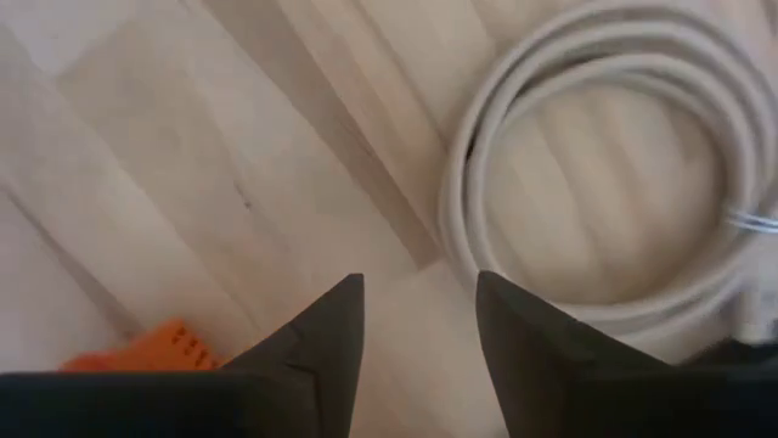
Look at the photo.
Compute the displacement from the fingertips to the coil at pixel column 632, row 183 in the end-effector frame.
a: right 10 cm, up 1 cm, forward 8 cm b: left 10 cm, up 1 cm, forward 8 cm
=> a
